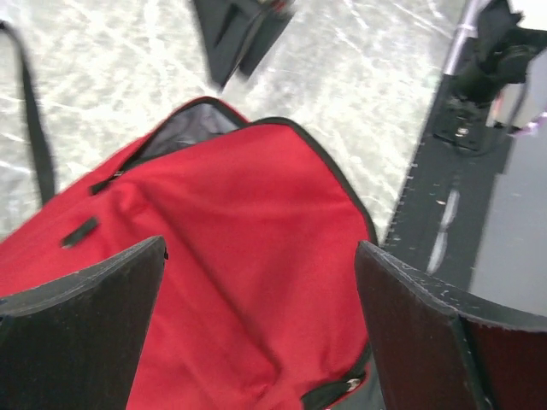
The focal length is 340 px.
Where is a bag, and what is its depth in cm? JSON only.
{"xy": [257, 328], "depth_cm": 28.8}
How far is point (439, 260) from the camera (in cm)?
42.6
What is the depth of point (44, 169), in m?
0.454
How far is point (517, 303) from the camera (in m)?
0.412
